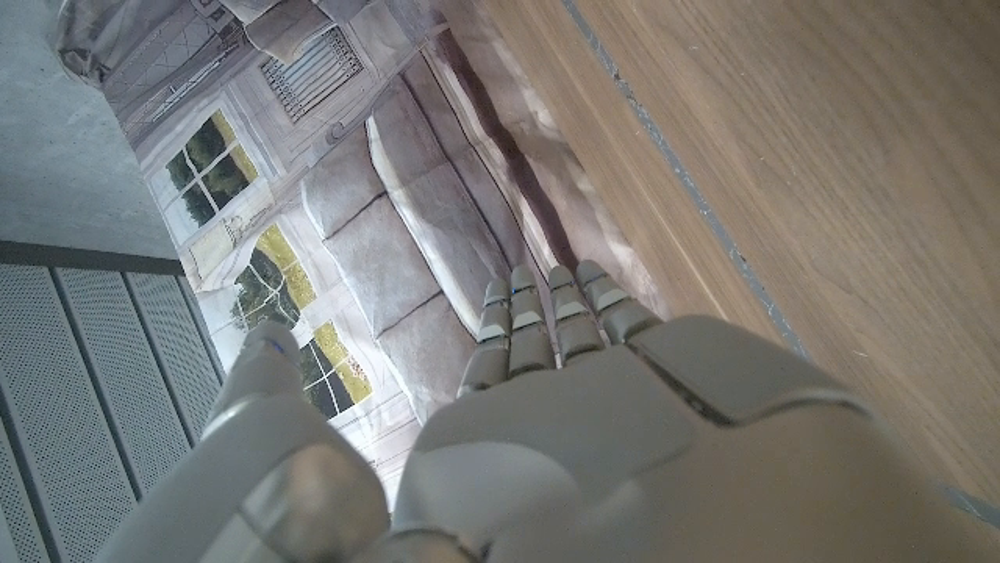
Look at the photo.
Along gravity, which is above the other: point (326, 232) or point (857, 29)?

It's point (326, 232).

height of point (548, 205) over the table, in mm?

It's 83 mm up.

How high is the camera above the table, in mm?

It's 164 mm up.

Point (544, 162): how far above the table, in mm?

Its height is 52 mm.

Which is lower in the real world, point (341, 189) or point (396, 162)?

Point (396, 162) is lower.

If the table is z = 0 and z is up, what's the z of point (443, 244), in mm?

Its height is 265 mm.

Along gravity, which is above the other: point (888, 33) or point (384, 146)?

It's point (384, 146).

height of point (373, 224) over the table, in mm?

It's 355 mm up.

